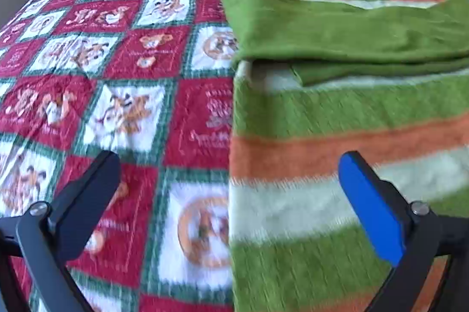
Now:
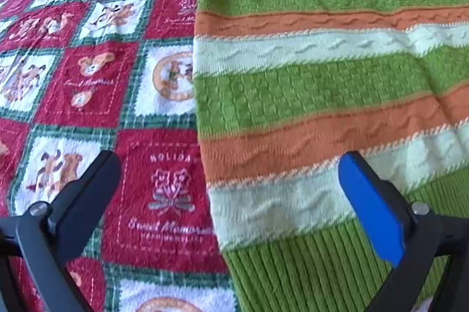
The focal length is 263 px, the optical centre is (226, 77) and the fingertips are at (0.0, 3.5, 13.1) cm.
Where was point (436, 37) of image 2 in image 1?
out of view
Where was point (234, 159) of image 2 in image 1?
out of view
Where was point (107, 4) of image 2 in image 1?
[115, 91]
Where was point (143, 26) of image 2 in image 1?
[161, 140]
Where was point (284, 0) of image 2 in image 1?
[342, 111]
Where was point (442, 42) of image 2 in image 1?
out of view
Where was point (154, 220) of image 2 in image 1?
out of view
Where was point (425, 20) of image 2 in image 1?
out of view
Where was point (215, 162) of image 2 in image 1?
out of view
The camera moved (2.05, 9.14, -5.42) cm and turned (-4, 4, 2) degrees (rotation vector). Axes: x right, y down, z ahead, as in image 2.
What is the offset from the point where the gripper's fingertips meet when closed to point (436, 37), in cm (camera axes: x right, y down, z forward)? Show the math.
Same point in image 1: out of view, so can't triangulate
Depth by eye ~ 20.0 cm
Right of the camera ~ 21.1 cm
Down from the camera ~ -4.0 cm
From the fingertips = (right, down, depth) - fingertips = (21.1, -4.0, 20.0) - (0.0, 3.5, 13.1) = (21.1, -7.5, 6.9) cm
Between the fingers? no
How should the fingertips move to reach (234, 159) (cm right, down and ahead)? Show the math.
Same point in image 1: out of view, so can't triangulate
Depth by eye ~ 15.2 cm
Right of the camera ~ 0.5 cm
Down from the camera ~ 4.9 cm
From the fingertips = (right, down, depth) - fingertips = (0.5, 4.9, 15.2) - (0.0, 3.5, 13.1) = (0.5, 1.4, 2.1) cm
Between the fingers? no
